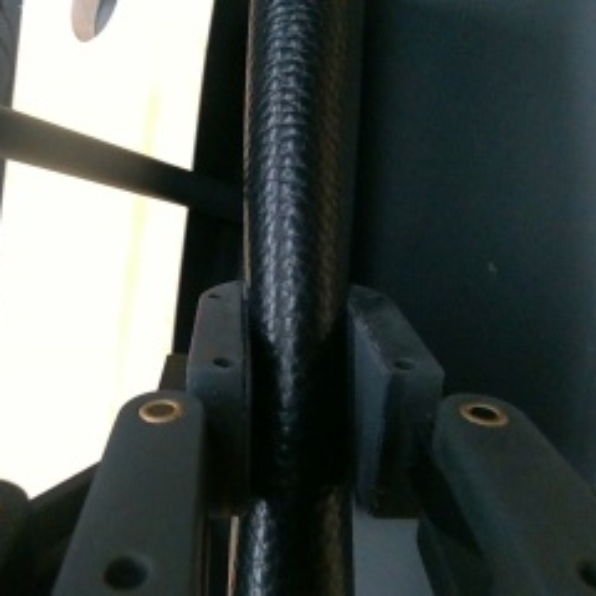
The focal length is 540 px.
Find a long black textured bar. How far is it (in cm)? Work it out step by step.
Position in the image: (301, 78)
Opposite edges: (249, 297), (343, 298)
Size in the image = √((343 - 249)² + (298 - 297)²) = 94 px
Real size ≈ 1.7 cm
Distance = focal length · real size / size in the image = 540 · 1.7 / 94 = 9.8 cm
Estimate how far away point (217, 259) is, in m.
0.20
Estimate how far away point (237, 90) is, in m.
0.20
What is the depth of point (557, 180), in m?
0.14
